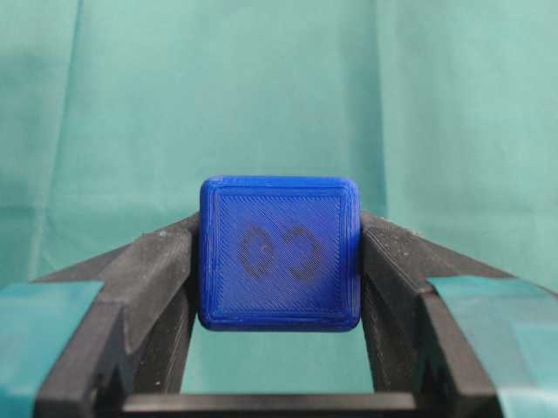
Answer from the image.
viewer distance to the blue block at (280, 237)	144 millimetres
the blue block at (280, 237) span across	41 millimetres
